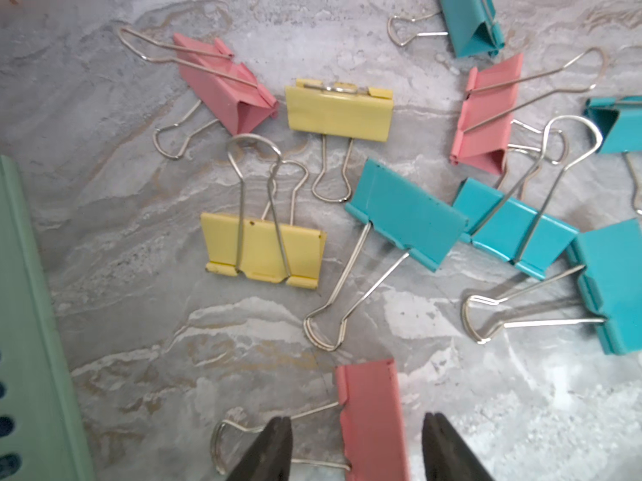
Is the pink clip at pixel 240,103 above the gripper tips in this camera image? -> Yes.
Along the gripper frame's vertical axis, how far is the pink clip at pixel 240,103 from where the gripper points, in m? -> 0.089 m up.
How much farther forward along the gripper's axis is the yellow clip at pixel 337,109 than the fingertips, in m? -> 0.082 m.
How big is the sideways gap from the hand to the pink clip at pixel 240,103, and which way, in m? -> 0.054 m to the left.
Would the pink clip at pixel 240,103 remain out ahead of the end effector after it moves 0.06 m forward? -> Yes.
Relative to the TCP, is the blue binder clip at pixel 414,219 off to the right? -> Yes.
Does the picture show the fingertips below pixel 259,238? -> Yes.
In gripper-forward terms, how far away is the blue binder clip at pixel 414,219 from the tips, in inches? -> 2.0 in.
